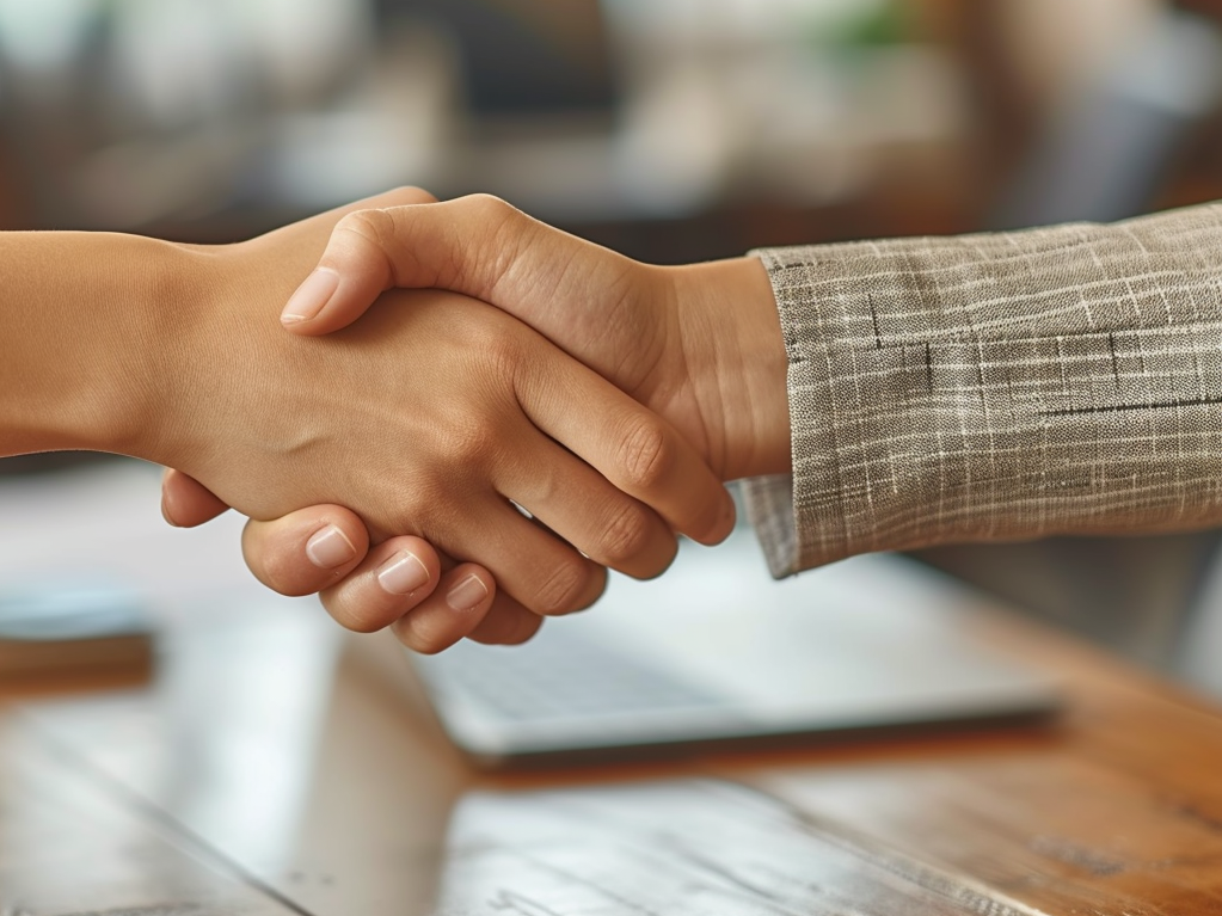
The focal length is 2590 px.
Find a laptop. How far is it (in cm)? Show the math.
Position in the image: (732, 663)
Edge pixels: (424, 687), (1045, 677)
Apparent size = √((1045 - 424)² + (687 - 677)²) = 621 px
Actual size ≈ 27.3 cm
Depth = focal length × actual size / apparent size = 2590 × 27.3 / 621 = 113.9 cm
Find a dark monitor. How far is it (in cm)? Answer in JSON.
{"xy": [511, 32], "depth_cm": 381.3}
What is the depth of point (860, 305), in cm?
98.1
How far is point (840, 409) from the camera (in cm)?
97.3
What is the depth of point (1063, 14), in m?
4.925
